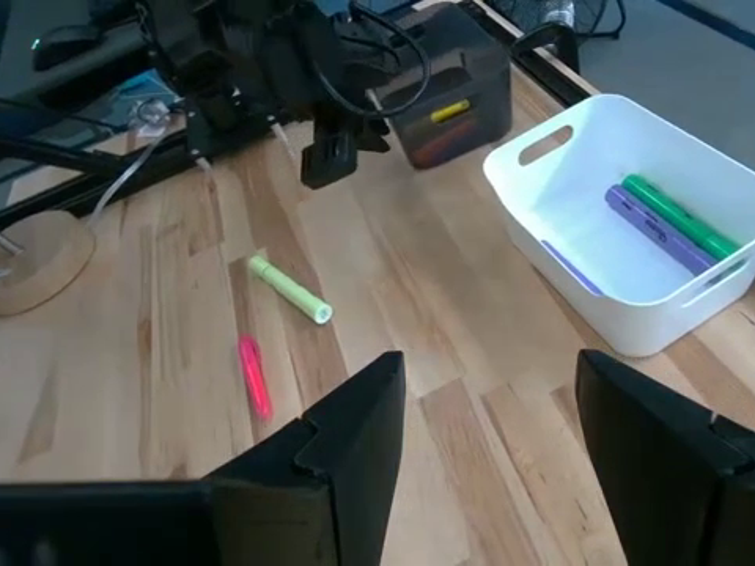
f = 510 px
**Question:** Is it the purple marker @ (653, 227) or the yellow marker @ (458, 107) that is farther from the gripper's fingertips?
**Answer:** yellow marker

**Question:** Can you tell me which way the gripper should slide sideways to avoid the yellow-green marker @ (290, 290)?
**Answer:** right

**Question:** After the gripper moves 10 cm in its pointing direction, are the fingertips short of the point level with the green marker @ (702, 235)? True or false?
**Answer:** true

